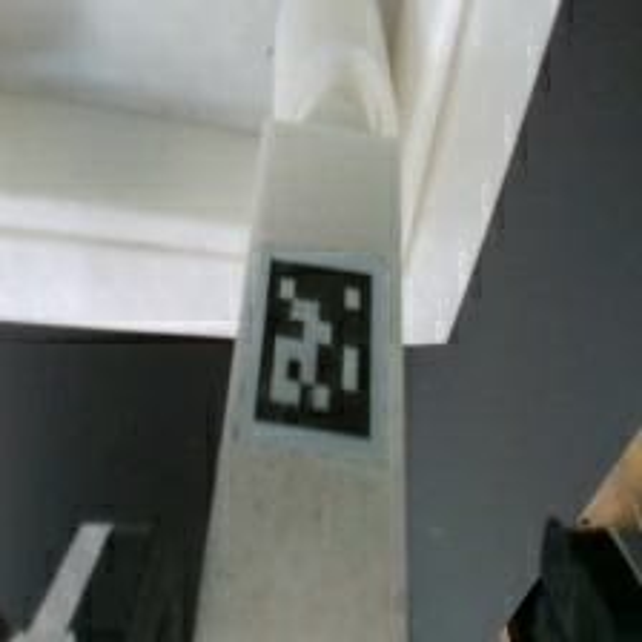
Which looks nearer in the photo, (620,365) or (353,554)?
(353,554)

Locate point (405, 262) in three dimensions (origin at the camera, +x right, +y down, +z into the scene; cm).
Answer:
(2.5, -0.9, 14.1)

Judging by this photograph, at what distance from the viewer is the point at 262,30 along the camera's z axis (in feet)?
0.439

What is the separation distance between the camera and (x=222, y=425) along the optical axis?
222mm

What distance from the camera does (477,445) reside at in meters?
0.248

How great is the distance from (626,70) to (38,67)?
0.611ft

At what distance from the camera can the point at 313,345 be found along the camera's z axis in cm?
8.5

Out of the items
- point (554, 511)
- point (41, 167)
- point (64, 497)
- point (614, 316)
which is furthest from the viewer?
point (554, 511)

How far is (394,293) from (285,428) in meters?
0.027

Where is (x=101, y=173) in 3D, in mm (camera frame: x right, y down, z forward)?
(-64, -23, 129)

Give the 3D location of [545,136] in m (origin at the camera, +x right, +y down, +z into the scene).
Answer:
(0.078, -0.036, 0.161)

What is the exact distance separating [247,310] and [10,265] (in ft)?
0.289

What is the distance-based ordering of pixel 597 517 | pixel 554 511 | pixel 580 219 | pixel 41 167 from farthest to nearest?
pixel 597 517 > pixel 554 511 > pixel 580 219 > pixel 41 167

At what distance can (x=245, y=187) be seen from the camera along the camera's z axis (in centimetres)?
13.6

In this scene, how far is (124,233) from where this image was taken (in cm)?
12.9

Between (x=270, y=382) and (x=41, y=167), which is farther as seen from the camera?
(x=41, y=167)

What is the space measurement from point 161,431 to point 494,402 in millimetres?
166

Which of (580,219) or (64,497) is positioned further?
(64,497)

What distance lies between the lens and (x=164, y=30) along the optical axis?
132 millimetres

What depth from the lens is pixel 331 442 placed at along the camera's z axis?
7.9 cm

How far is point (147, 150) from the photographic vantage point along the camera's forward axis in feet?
0.446

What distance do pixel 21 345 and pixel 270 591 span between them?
0.542ft
